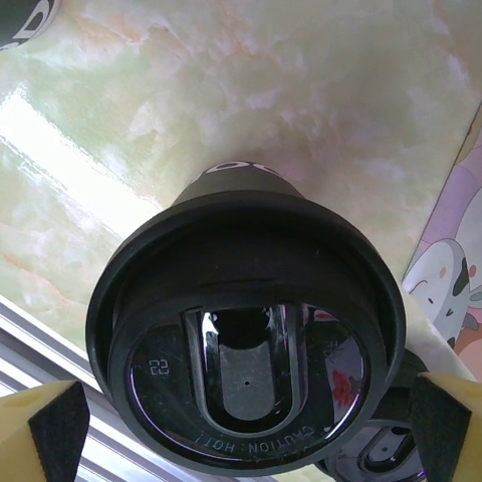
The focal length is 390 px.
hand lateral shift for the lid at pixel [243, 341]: left by 0.1 centimeters
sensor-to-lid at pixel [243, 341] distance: 9.0 centimeters
